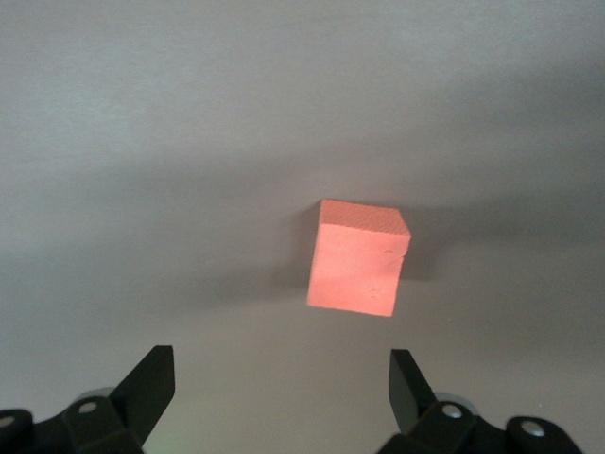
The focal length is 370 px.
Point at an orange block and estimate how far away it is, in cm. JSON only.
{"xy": [357, 255], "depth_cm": 23.6}
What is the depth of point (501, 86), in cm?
24.7
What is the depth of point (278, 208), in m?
0.291
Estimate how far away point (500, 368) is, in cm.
32.7
